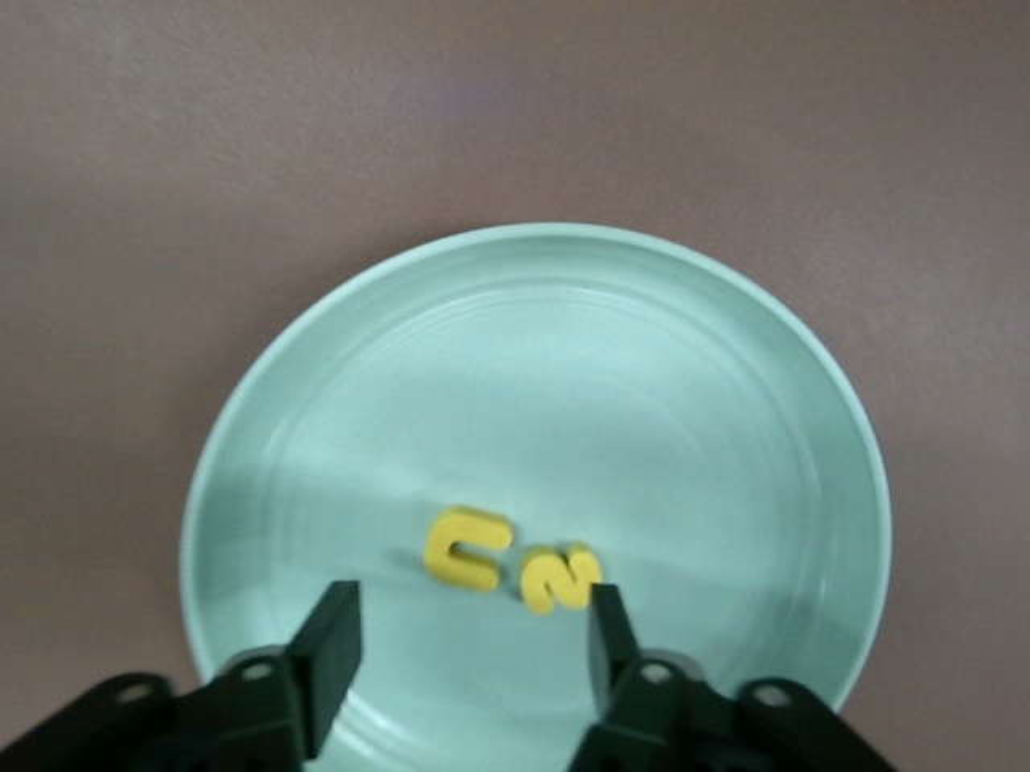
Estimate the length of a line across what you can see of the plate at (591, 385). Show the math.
Physical span ≈ 19.1 cm
Edge pixels: (189, 497), (887, 497)
Span in the image = 887 - 189 = 698 px
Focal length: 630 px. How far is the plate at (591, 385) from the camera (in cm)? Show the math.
Distance = focal length · physical span / span in the image = 630 · 19.1 / 698 = 17.2 cm
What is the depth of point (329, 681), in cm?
13.1
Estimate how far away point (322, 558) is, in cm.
18.8
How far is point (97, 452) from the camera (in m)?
0.184
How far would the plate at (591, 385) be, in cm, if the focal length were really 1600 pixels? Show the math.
Distance = focal length · physical span / span in the image = 1600 · 19.1 / 698 = 43.8 cm
